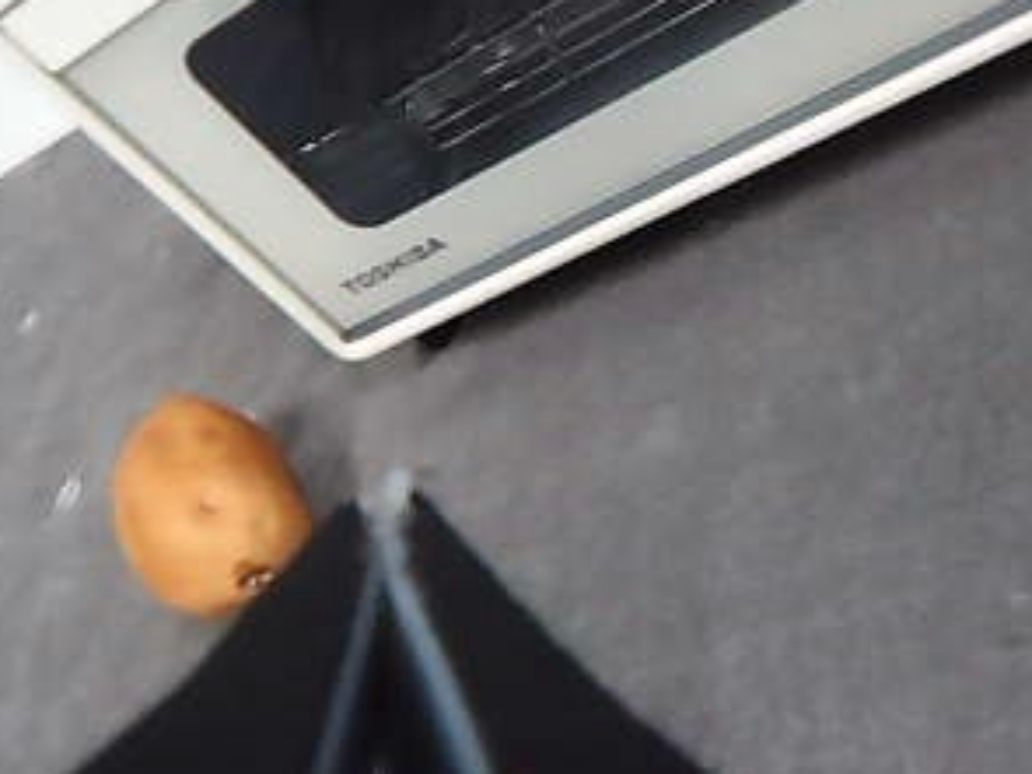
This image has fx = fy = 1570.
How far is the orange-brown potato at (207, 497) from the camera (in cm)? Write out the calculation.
Actual size ≈ 6.2 cm
Endpoints: (137, 568), (270, 434)
Size in the image = sqrt((270 - 137)^2 + (568 - 434)^2) = 189 px
Distance = focal length * actual size / size in the image = 1570 * 6.2 / 189 = 51.5 cm
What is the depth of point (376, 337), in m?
0.539
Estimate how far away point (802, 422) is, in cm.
42.7
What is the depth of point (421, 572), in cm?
11.3
